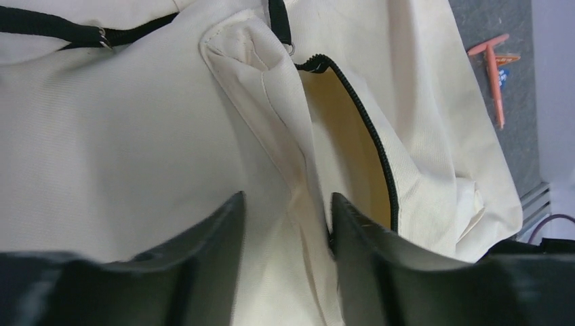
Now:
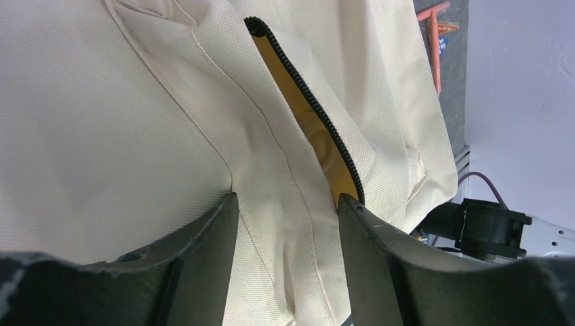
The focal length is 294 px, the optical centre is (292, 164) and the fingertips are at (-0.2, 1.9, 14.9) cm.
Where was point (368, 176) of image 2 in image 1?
[407, 194]
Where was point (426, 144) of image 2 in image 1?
[484, 174]
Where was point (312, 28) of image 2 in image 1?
[366, 66]
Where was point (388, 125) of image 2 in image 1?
[437, 150]
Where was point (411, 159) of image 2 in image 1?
[466, 189]
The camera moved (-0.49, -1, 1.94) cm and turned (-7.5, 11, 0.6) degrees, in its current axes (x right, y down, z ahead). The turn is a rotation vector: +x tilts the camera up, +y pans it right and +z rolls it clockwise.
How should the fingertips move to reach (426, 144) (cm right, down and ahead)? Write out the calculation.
Same point in image 1: (484, 174)
Lens distortion: small
With the camera's turn undone = (484, 174) rotated by (7.5, -11, -0.6) degrees = (412, 135)
Disparity in x = 412 − 426 = -14 px
Pixels from centre = 412 − 292 = 120 px
Depth = (focal length × move right − pixels from centre × move ahead) / disparity = (294 × (-0.49) − 120 × 1.94) / (-14) = (-144.06 − 232.8) / (-14) = -376.86 / (-14) = 26.9 cm
Right of the camera = (x − centre x) × depth / focal length = (426 − 292) × 26.9 / 294 = 12.3 cm
Down from the camera = (y − centre y) × depth / focal length = (144 − 164) × 26.9 / 294 = -1.8 cm
Offset = (right, down, depth) − fingertips = (12.3, -1.8, 26.9) − (-0.2, 1.9, 14.9) = (12.5, -3.7, 12.0) cm
If I closed now, would that point be between the fingertips? no
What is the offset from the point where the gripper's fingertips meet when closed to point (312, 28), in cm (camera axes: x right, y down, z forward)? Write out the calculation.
Same point in image 1: (366, 66)
Lens distortion: small
With the camera's turn undone = (366, 66) rotated by (7.5, -11, -0.6) degrees = (309, 24)
Disparity in y = 24 − 28 = -4 px, too small to triangulate
Depth ≈ 16.5 cm
Right of the camera = (x − centre x) × depth / focal length = (312 − 292) × 16.5 / 294 = 1.1 cm
Down from the camera = (y − centre y) × depth / focal length = (28 − 164) × 16.5 / 294 = -7.6 cm
Offset = (right, down, depth) − fingertips = (1.1, -7.6, 16.5) − (-0.2, 1.9, 14.9) = (1.3, -9.5, 1.6) cm
If I closed now, would that point be between the fingertips? no
